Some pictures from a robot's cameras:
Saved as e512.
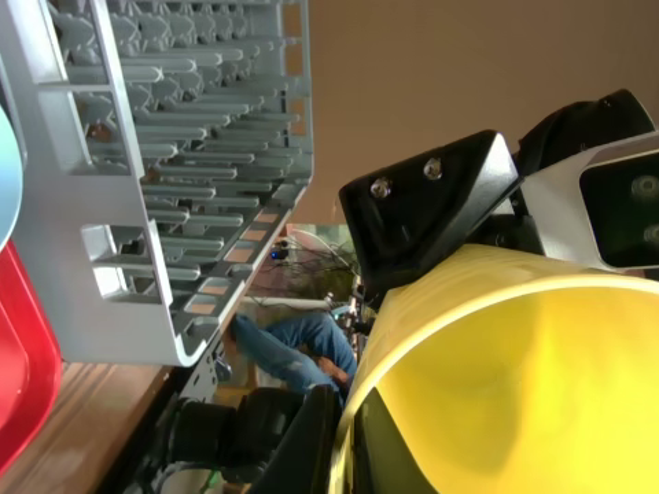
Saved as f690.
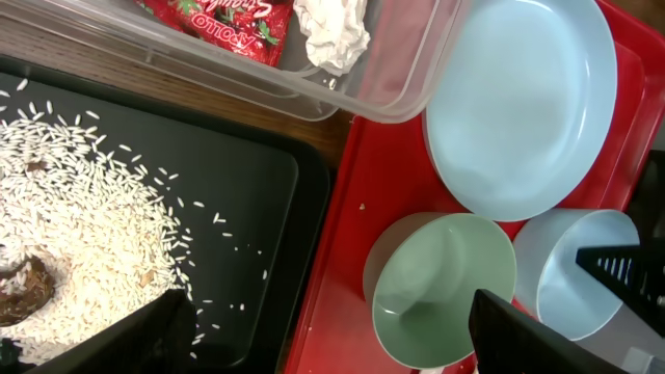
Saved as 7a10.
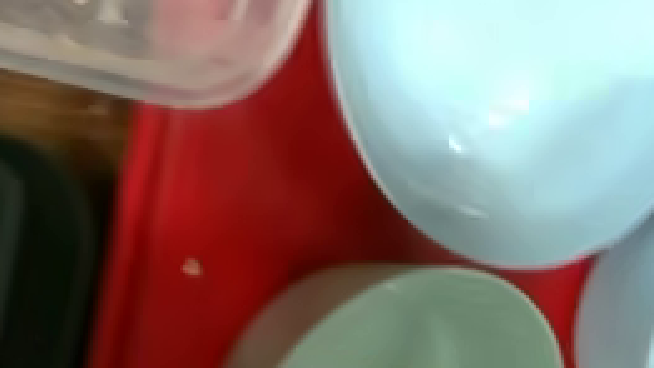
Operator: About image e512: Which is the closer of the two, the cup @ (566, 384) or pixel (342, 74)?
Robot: The cup @ (566, 384) is nearer the lens.
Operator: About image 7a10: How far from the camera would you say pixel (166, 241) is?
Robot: It's about 9.4 inches away.
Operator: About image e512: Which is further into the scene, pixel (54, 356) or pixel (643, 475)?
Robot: Pixel (54, 356) is deeper.
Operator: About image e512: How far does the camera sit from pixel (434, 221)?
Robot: I'd say 5.2 inches.
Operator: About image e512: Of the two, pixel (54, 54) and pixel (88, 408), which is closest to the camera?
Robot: That would be pixel (54, 54).
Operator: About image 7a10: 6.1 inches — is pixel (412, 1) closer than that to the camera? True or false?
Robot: False
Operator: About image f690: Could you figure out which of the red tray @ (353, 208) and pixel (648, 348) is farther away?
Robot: Pixel (648, 348) sits farther back.
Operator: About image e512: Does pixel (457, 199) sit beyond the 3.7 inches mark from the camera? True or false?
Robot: True
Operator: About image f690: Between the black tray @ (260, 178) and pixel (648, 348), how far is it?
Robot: I'd say 15.0 inches.
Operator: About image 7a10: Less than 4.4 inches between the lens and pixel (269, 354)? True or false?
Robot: False
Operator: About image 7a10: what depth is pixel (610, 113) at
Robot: Pixel (610, 113) sits about 12.3 inches away.
